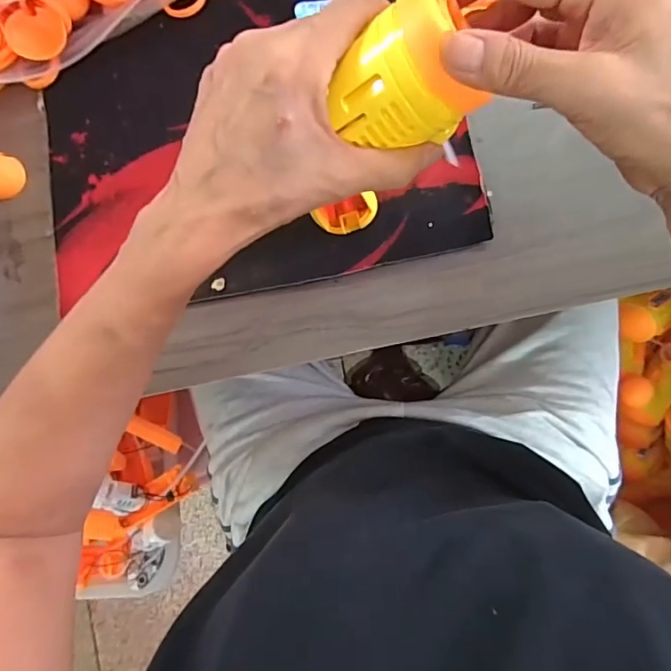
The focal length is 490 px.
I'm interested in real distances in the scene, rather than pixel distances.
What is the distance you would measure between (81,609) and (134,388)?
0.422 m

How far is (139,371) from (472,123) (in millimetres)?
275

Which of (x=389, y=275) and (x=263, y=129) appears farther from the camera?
(x=389, y=275)

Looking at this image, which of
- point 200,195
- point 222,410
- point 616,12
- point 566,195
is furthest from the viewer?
point 222,410

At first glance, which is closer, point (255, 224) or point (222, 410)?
point (255, 224)

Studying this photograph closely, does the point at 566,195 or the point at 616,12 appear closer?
the point at 616,12

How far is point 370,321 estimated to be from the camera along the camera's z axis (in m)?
0.363

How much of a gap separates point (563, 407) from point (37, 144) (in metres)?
0.500

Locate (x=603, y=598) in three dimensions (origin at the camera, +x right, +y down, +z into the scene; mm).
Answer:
(112, 109, 206)

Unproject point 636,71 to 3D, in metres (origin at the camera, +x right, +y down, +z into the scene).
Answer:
(0.107, -0.094, 0.171)

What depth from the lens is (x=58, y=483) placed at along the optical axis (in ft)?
0.824

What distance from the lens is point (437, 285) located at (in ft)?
1.172

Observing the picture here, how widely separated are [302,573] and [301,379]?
0.307 metres

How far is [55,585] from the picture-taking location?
25.0 cm

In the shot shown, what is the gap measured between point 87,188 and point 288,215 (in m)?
0.231

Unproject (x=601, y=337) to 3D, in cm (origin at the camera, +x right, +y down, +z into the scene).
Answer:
(26.3, 0.1, 48.3)

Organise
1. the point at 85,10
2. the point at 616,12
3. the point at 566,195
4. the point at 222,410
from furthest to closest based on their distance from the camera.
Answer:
the point at 222,410
the point at 85,10
the point at 566,195
the point at 616,12

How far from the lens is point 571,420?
18.18 inches

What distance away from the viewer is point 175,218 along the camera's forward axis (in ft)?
0.726

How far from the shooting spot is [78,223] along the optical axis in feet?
1.249

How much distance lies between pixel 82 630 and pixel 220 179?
547mm

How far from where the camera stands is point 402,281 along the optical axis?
0.357 meters

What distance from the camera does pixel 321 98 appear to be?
0.695 ft
